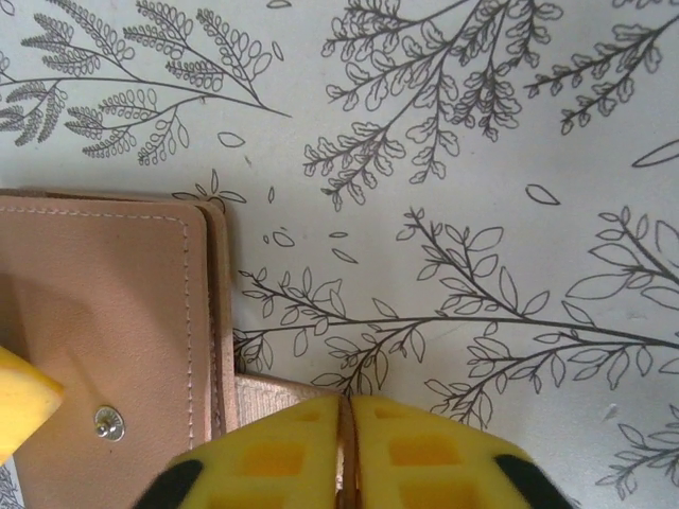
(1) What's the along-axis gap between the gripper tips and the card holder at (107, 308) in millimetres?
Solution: 9
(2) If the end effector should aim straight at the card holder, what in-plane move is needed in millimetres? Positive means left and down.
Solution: [+53, -22]
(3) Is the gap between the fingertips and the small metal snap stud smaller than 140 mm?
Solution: yes
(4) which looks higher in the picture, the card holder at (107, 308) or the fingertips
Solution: the card holder at (107, 308)
